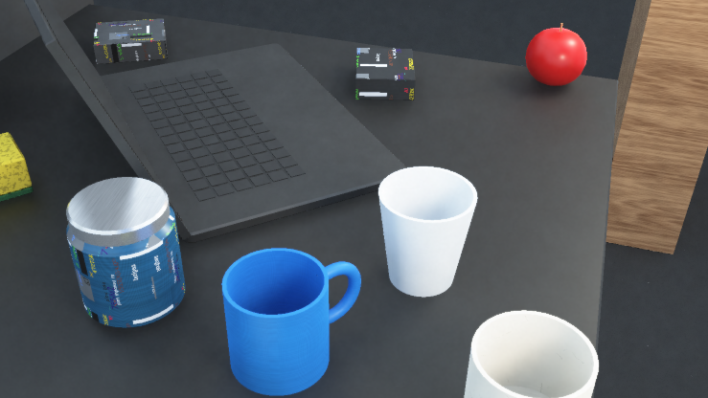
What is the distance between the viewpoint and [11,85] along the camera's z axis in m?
0.98

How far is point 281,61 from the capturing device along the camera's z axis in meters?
1.02

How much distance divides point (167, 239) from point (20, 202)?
24.6 cm

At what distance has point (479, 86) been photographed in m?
0.99

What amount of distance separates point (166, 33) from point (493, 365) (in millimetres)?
740

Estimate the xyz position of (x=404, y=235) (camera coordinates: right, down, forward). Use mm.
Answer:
(40, 29, 630)

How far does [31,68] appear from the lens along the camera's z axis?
1015mm

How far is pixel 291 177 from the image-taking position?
798mm

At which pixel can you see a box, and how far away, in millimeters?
[129,41], 1022 millimeters

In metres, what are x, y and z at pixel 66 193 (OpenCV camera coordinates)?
(-0.283, -0.005, 0.790)

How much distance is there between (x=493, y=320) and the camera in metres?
0.54

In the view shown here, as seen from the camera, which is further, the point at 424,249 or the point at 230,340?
the point at 424,249

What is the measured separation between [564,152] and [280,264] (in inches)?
15.84

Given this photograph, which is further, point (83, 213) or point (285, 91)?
point (285, 91)

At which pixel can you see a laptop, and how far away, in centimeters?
[223, 130], 87.0 centimeters

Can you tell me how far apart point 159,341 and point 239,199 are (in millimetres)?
183

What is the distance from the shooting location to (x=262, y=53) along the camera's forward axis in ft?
3.40

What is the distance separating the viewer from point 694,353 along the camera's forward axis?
1.72 meters

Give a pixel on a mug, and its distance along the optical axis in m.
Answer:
[282, 339], 0.549 m
